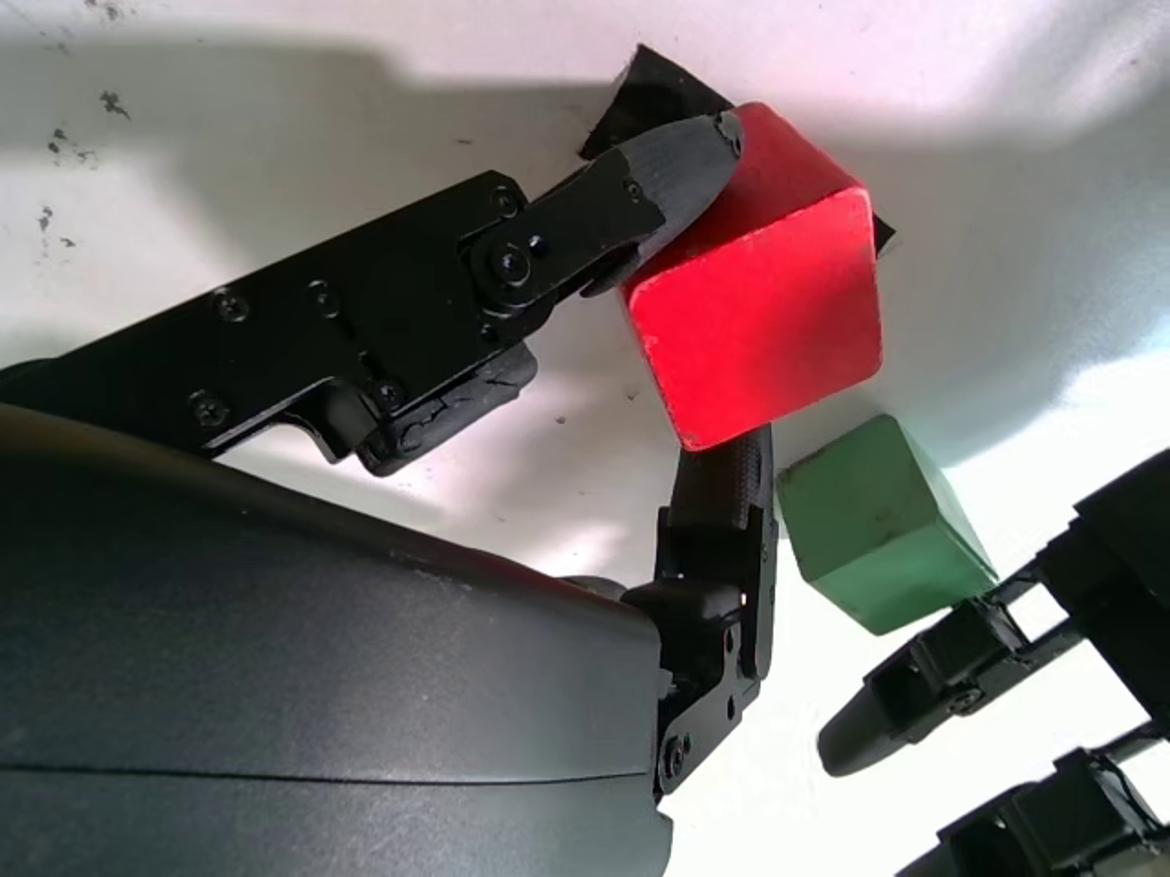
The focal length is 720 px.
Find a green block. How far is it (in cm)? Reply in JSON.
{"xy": [885, 521], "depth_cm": 21.1}
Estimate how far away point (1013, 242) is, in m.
0.19
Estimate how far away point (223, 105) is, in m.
0.16
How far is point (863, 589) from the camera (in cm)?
22.4
